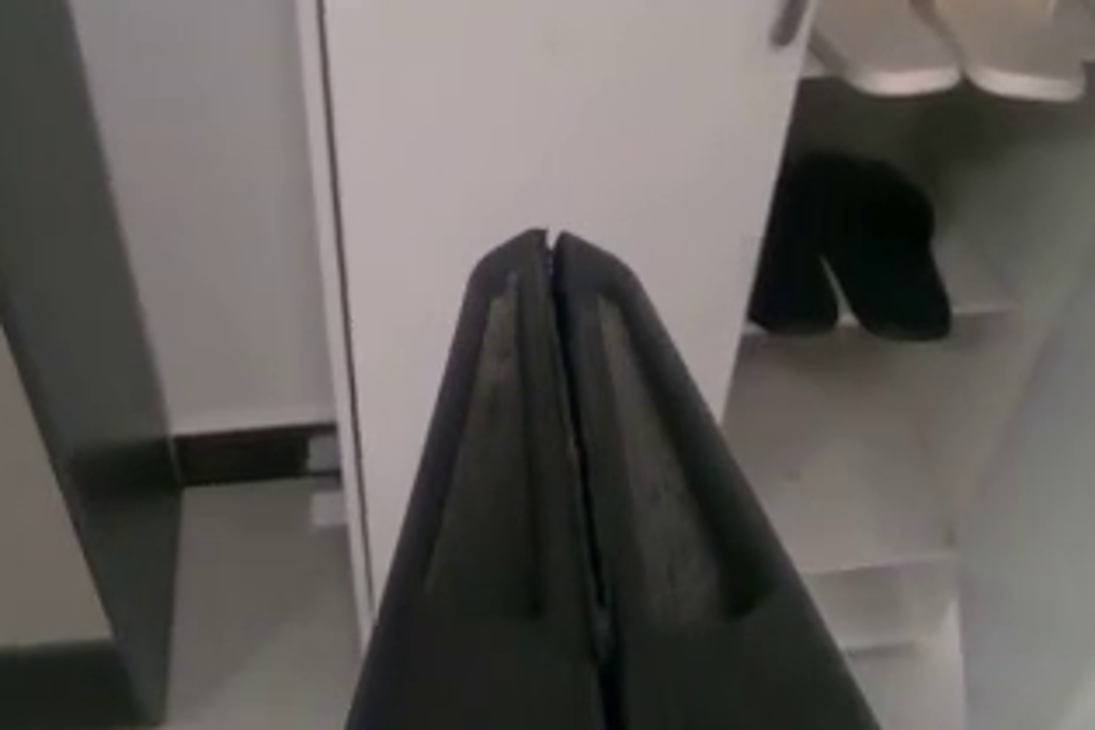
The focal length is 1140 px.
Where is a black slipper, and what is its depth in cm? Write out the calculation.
Position in the image: (874, 224)
Edge pixels: (825, 256), (928, 239)
Apparent size = √((928 − 825)² + (256 − 239)²) = 104 px
Physical size ≈ 8.3 cm
Depth = focal length × physical size ÷ apparent size = 1140 × 8.3 ÷ 104 = 91.0 cm
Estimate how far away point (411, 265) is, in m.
0.693
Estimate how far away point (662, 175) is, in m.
0.678
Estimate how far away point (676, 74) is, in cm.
63.2
